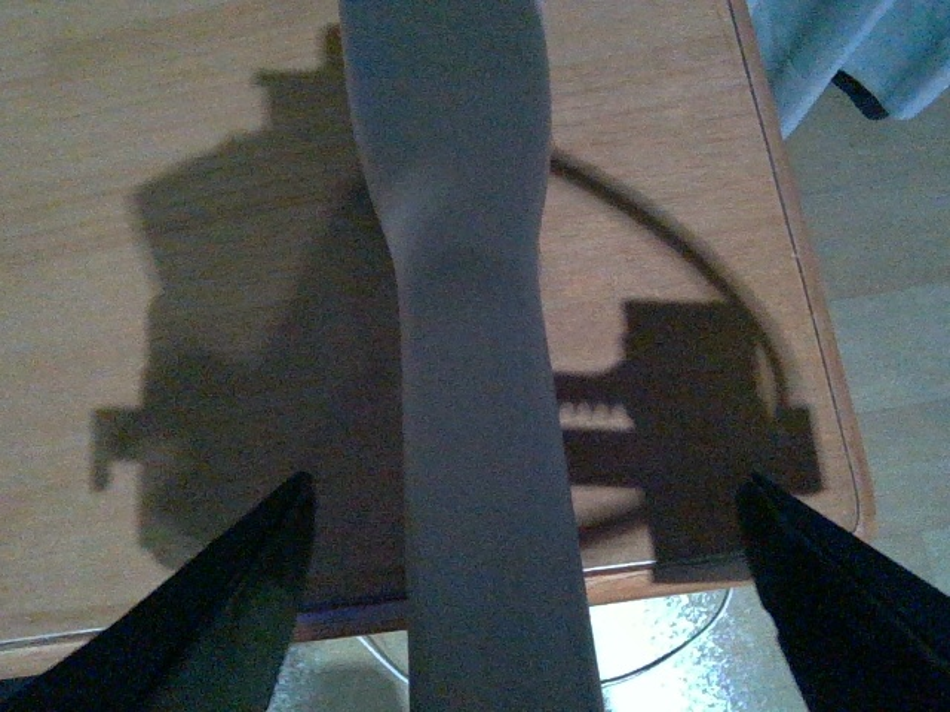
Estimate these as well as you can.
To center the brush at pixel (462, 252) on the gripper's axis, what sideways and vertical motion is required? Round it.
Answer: left by 1 cm, up by 4 cm
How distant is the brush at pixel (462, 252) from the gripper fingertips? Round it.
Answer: about 4 cm
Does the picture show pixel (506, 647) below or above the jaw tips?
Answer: below
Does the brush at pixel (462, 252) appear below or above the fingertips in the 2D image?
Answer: above
